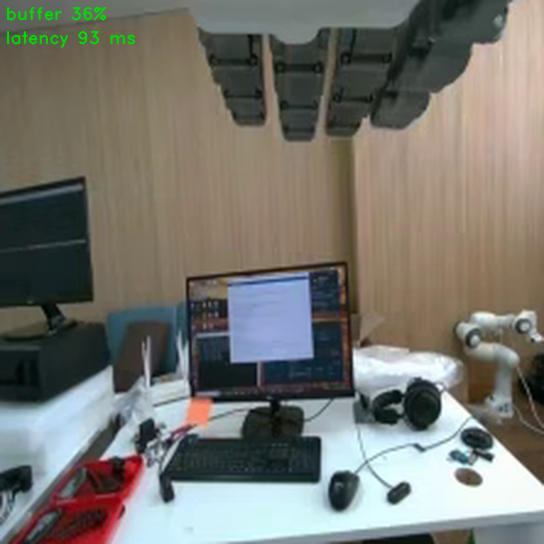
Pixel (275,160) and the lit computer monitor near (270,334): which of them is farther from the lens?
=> pixel (275,160)
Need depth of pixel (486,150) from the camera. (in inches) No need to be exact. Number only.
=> 100
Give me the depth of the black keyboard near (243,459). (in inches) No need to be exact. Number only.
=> 37
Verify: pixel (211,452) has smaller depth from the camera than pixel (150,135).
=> yep
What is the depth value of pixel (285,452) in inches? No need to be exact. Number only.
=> 38
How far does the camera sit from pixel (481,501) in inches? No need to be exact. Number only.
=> 30
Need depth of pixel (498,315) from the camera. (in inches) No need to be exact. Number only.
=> 102
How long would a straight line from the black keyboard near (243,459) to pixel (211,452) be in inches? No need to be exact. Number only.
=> 4
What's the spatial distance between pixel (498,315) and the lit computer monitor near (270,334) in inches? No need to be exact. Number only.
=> 92
